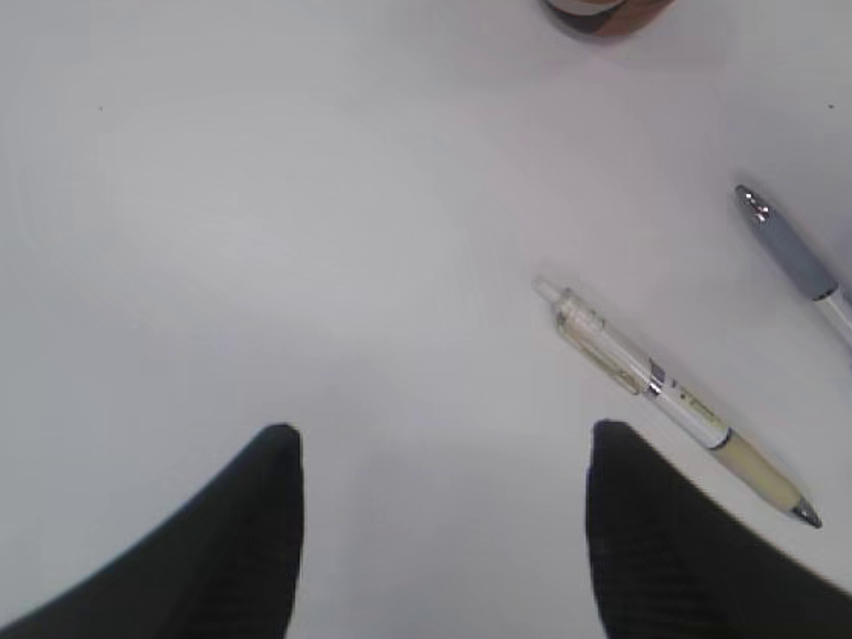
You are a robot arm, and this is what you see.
**Cropping in from just one edge, from which edge, bottom or top, would the blue pen at (838, 306) survive longer than the yellow pen at (678, 413)?**
Bottom

**If the picture were gradually cropped from its left side, which of the blue pen at (838, 306) or the yellow pen at (678, 413) would survive longer?**
The blue pen

**The yellow pen at (678, 413) is not as close as the blue pen at (838, 306) to which side edge of the photo, right or left?**
Right

